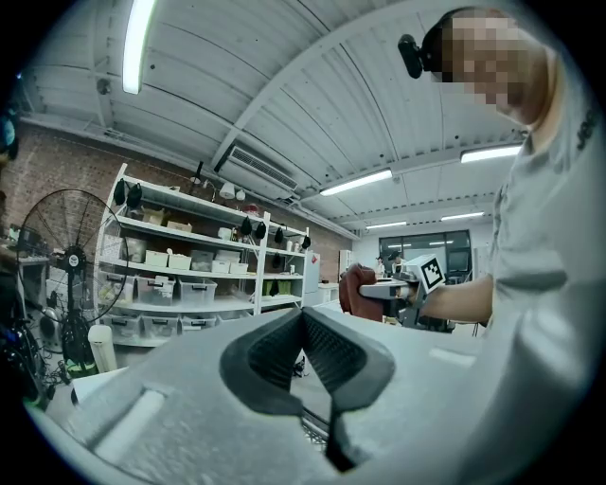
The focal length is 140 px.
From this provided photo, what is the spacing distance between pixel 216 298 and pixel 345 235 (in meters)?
4.695

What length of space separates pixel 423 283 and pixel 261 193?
2824mm

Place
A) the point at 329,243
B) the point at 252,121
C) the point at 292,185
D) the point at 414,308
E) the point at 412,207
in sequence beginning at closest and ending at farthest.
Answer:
the point at 414,308 < the point at 252,121 < the point at 292,185 < the point at 412,207 < the point at 329,243

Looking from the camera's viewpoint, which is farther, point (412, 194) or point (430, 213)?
point (430, 213)

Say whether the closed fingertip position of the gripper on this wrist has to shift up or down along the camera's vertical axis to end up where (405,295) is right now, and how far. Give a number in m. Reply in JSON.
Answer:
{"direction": "down", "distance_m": 0.056}

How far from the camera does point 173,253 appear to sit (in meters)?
1.597

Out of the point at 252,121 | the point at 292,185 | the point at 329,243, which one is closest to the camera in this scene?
the point at 252,121

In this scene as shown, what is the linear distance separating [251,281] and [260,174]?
5.897 ft

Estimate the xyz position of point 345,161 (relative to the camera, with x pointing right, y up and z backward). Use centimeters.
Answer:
(68.5, 124.7, -205.3)

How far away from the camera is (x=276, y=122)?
1.448m

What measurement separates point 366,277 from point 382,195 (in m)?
3.339

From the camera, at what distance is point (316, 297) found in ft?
9.785

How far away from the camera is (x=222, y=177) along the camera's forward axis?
2.117 meters

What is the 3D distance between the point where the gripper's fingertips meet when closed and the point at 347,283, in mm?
191

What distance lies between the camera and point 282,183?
232.1 cm

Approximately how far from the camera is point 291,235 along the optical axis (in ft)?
9.732

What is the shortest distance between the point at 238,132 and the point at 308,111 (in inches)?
33.08

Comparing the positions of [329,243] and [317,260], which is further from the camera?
[329,243]

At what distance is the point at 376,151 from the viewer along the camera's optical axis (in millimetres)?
1727

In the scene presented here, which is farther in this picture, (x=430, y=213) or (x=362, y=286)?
(x=430, y=213)

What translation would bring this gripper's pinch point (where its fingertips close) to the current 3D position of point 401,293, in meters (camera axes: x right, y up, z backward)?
(0.186, -0.051, -0.128)

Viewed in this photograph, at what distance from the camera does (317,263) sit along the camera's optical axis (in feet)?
10.036

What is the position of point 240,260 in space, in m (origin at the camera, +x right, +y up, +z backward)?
(-1.037, -0.353, -2.275)

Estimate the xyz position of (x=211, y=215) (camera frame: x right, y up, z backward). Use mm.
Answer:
(-1358, 369, -1932)

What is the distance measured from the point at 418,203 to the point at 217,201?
4.432 metres

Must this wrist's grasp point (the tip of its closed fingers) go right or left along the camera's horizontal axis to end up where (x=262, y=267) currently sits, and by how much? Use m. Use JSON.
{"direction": "left", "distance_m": 0.564}

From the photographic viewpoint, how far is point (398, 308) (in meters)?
0.246
